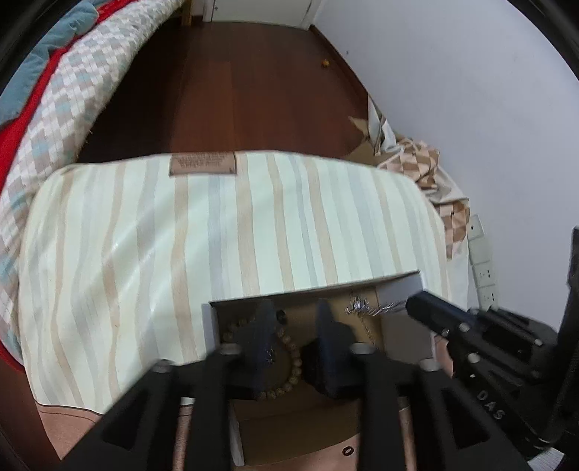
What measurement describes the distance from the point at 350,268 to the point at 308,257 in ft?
0.161

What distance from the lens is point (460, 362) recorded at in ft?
0.256

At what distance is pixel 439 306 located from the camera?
4.79 inches

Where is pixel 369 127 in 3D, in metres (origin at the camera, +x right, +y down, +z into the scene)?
(0.279, -0.383, 0.705)

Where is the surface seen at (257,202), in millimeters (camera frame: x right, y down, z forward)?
(-32, -33, 229)

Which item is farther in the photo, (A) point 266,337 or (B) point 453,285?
(B) point 453,285

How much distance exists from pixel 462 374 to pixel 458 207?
717mm

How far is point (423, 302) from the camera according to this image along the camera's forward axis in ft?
0.434

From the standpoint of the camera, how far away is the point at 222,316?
0.181 metres

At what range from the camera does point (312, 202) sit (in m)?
0.249

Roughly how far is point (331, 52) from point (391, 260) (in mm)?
1730

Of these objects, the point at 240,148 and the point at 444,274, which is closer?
the point at 444,274

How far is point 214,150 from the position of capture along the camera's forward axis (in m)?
0.769

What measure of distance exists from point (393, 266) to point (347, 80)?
143.5cm

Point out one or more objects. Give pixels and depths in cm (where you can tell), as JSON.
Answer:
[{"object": "small dark ring", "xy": [347, 449]}, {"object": "open white cardboard box", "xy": [210, 327], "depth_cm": 12.1}, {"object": "wooden bead bracelet", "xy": [294, 369]}, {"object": "silver chain", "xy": [365, 309]}]

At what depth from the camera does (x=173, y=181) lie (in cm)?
20.8

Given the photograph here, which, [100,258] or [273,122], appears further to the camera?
[273,122]

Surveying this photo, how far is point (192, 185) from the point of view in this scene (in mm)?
213
